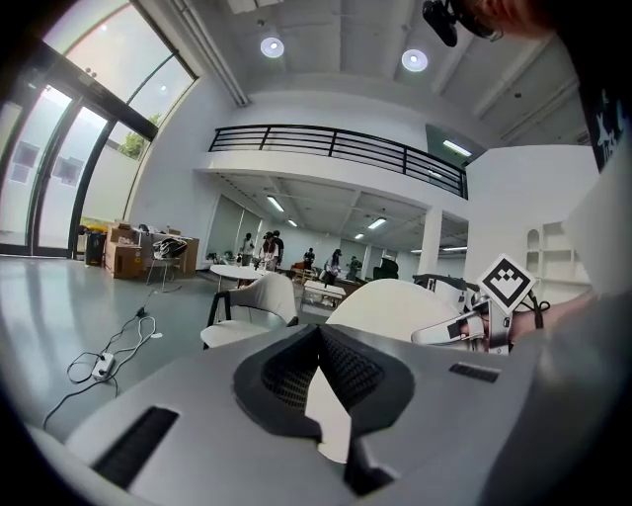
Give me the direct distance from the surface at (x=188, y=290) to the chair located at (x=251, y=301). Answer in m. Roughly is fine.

I get 1.9 metres.

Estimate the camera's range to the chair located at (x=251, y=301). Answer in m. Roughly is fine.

Depth: 1.0 metres.

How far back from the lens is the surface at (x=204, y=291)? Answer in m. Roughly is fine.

Roughly 2.2 metres.

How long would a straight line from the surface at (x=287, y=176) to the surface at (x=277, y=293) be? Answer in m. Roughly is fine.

Around 2.4 metres, point to point.

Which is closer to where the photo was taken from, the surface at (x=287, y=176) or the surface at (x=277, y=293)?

The surface at (x=277, y=293) is in front.

